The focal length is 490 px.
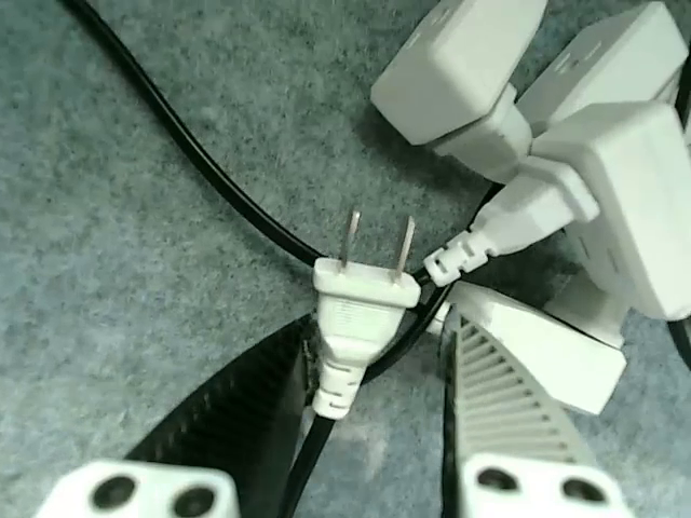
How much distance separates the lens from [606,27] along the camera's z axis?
14.4 cm

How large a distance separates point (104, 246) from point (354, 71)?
84 mm

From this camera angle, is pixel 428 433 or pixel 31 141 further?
pixel 428 433

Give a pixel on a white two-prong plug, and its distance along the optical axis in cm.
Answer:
(363,308), 11.5 cm

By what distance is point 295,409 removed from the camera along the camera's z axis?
0.11 m

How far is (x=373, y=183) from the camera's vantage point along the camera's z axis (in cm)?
14.6

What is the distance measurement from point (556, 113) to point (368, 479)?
0.393 feet

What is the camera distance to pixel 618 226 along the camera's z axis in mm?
110

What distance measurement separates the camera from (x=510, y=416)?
90 millimetres

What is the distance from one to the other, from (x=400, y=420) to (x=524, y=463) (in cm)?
8.1

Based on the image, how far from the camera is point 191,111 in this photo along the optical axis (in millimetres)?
130

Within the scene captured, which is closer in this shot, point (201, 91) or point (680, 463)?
point (201, 91)

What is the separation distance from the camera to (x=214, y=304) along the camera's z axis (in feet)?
0.44

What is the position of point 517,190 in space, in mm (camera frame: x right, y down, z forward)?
(42, -17, 119)

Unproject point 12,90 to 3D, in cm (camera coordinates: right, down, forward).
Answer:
(-8.1, -4.1, 11.8)

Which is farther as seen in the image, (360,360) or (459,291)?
(459,291)

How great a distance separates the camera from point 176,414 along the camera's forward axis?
9.0 cm

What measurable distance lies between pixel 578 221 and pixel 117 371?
4.79 inches
